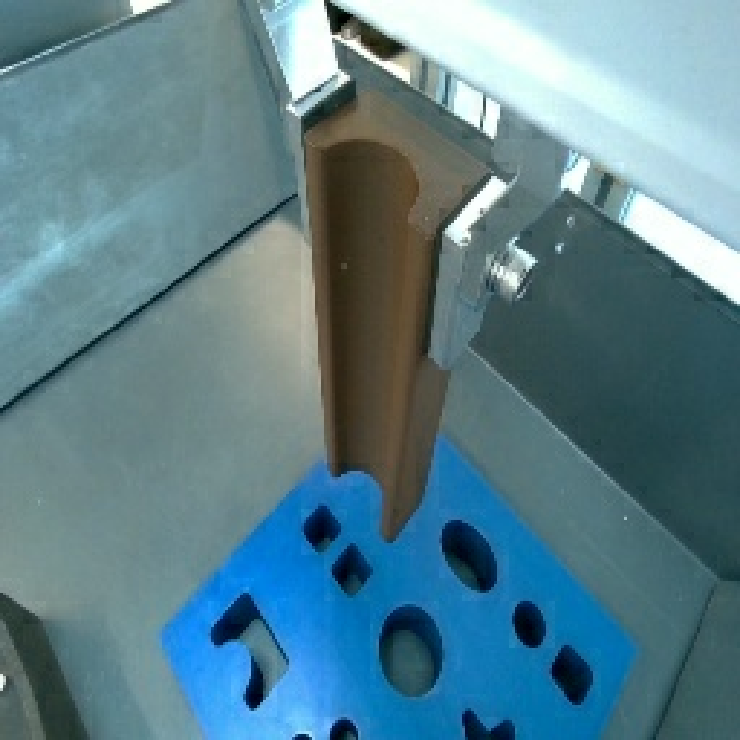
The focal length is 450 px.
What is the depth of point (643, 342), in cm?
33.9
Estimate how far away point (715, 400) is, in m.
0.317
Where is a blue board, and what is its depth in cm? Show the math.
Location: (518, 648)
Edge pixels: (198, 589), (585, 589)
Size in the image = 585 − 198 = 387 px
True size ≈ 26.6 cm
Distance from the camera = focal length × true size / size in the image = 450 × 26.6 / 387 = 30.9 cm
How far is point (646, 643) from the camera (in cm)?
34.0
